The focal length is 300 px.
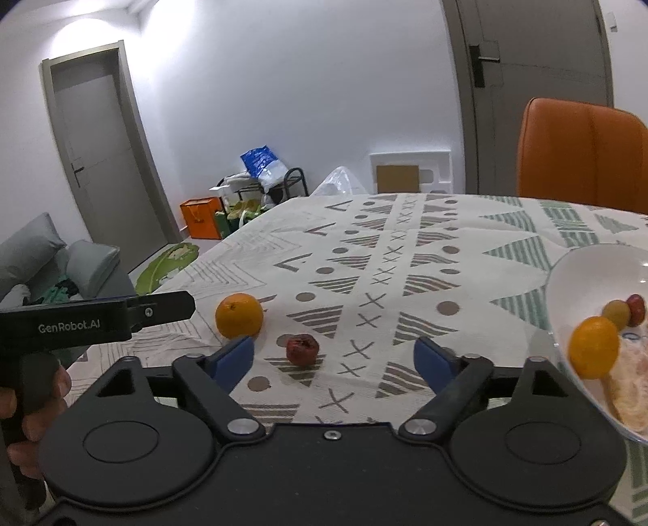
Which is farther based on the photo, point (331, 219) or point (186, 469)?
point (331, 219)

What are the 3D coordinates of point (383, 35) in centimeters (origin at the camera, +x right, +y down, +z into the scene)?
(26.7, -120.7, 122.1)

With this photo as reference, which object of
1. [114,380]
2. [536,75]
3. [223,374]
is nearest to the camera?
[114,380]

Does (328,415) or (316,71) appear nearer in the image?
(328,415)

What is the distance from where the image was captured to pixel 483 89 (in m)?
1.178

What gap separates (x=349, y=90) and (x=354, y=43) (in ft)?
0.950

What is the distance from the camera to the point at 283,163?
1.891m

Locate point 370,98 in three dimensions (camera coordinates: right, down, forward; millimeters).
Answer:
(206, -919, 1462)

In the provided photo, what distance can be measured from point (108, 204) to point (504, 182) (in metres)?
2.857

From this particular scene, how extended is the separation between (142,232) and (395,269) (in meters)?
2.725

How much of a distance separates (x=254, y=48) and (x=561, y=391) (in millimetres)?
2102

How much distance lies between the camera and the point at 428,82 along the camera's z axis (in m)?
1.283

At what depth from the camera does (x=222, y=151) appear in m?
2.056

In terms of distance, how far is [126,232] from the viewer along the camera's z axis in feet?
7.164

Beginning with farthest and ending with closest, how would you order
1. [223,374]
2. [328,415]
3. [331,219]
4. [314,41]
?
1. [314,41]
2. [331,219]
3. [328,415]
4. [223,374]

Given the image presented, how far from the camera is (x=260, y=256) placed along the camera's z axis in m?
0.381

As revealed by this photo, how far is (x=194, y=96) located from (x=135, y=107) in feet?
2.080

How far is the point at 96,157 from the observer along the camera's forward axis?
1801mm

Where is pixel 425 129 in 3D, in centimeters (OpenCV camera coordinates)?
(49.3, -73.1, 143.8)

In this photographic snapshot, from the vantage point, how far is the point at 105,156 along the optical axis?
1.881 m

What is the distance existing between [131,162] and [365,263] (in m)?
2.715

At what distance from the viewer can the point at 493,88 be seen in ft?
3.771
